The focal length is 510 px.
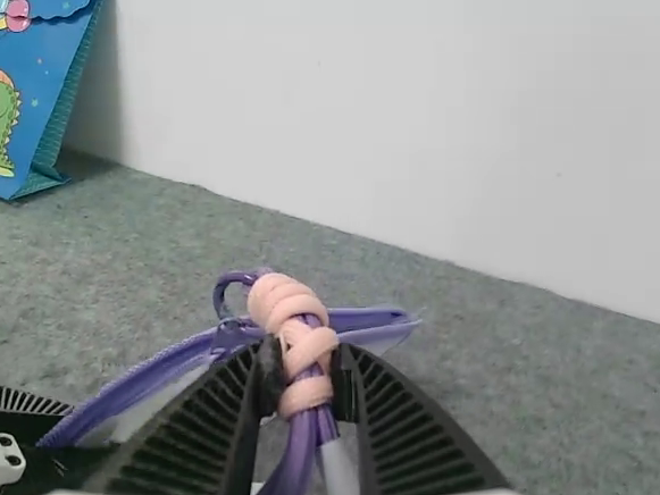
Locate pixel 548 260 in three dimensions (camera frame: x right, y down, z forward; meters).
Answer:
(0.236, 0.014, 0.548)

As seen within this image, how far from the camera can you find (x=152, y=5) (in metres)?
0.55

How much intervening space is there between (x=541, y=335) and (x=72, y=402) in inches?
15.98

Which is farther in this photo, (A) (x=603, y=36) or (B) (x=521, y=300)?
(B) (x=521, y=300)

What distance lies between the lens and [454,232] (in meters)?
0.57

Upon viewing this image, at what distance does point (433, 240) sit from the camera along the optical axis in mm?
579

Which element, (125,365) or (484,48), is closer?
(125,365)

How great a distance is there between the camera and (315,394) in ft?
0.39

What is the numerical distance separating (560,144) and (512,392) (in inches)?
9.42

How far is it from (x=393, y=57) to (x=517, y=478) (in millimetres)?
381

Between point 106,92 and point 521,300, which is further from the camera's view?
point 106,92

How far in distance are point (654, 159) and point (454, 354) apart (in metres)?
0.26

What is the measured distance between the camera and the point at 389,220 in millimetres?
585

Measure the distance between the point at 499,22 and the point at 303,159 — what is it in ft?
0.79

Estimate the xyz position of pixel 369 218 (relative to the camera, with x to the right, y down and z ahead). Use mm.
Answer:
(46, -34, 591)

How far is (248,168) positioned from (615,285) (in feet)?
1.41

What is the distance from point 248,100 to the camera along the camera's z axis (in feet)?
1.86

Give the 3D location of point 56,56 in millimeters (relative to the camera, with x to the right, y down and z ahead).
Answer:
(-283, -198, 543)

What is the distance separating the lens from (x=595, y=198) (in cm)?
50.1

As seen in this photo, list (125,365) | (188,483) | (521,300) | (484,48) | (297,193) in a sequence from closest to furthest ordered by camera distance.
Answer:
1. (188,483)
2. (125,365)
3. (484,48)
4. (521,300)
5. (297,193)

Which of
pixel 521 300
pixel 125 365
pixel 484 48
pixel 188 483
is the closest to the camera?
pixel 188 483

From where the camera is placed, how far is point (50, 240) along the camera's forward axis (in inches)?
20.17

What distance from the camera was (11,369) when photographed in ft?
1.23
